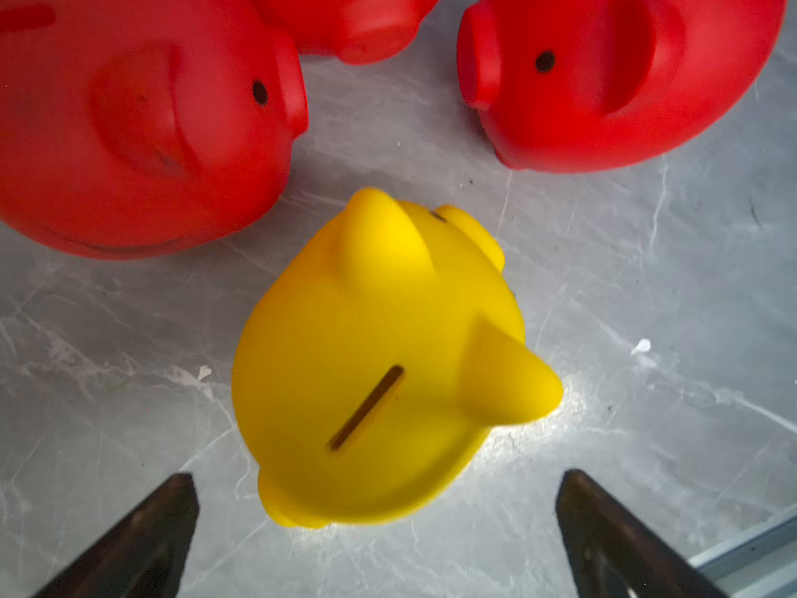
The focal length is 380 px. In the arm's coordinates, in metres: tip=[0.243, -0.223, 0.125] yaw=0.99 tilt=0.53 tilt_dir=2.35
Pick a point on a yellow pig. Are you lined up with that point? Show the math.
Yellow pig: pixel (366, 368)
Where the gripper would land: (373, 461)
Offset right in the picture ≈ -0.002 m
Offset up in the picture ≈ 0.027 m
Picture right, in the arm's axes = (cos(yaw), sin(yaw)) = (cos(0.99), sin(0.99)) = (0.549, 0.836)
Picture up, in the arm's axes = (-sin(yaw), cos(yaw)) = (-0.836, 0.549)
Move = offset right * picture right + offset up * picture up = -0.002 * (0.549, 0.836) + 0.027 * (-0.836, 0.549) = (-0.024, 0.013) m
Goal = tip + move = (0.243, -0.223) + (-0.024, 0.013) = (0.219, -0.210) m
Distance to move = sqrt((-0.024)^2 + 0.013^2) = 0.027 m
Lined up (within 0.02 m)? 0.027 >= 0.02, so no
